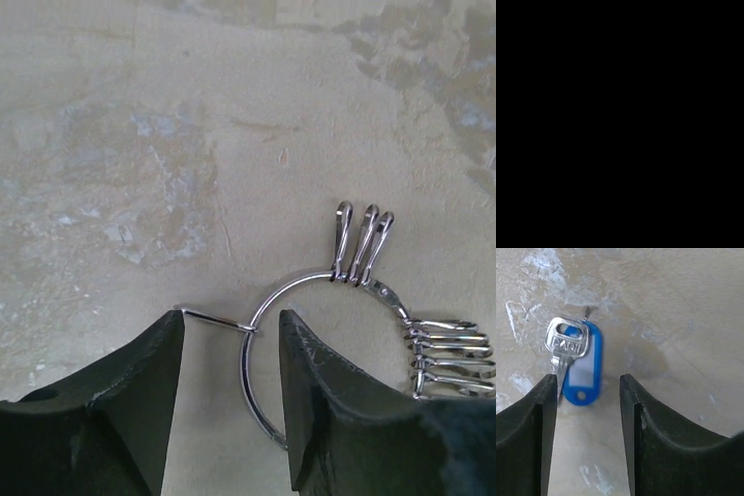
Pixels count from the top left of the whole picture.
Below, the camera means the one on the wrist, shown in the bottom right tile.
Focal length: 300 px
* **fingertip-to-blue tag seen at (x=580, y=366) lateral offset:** left by 5mm
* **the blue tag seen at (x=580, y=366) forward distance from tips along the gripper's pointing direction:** 18mm
